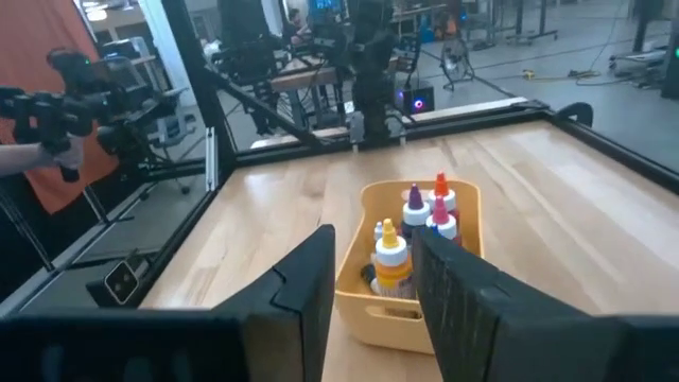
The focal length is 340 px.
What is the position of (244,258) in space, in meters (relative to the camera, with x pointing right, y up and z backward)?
(-0.137, -0.095, -0.496)

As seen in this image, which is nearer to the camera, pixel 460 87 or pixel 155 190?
pixel 155 190

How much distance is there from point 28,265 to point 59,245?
0.847 ft

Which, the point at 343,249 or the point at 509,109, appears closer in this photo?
the point at 343,249

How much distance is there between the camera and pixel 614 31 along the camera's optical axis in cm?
349.2

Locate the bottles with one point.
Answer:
(411, 225)

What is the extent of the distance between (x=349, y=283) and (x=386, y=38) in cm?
39.6

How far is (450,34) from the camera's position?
14.195 ft

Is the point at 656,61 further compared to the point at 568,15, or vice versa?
the point at 568,15

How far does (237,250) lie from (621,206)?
52.9cm

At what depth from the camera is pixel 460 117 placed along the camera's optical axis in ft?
2.63

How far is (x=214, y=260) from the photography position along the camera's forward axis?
1.654ft

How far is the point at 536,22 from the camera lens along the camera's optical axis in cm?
422.1

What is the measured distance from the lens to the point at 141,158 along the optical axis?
2.810 ft

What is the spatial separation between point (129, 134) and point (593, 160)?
95.0cm

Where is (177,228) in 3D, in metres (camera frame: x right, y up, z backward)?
(-0.285, -0.064, -0.607)

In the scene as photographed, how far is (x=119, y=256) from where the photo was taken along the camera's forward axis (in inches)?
88.66

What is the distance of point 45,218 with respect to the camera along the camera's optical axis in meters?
2.32
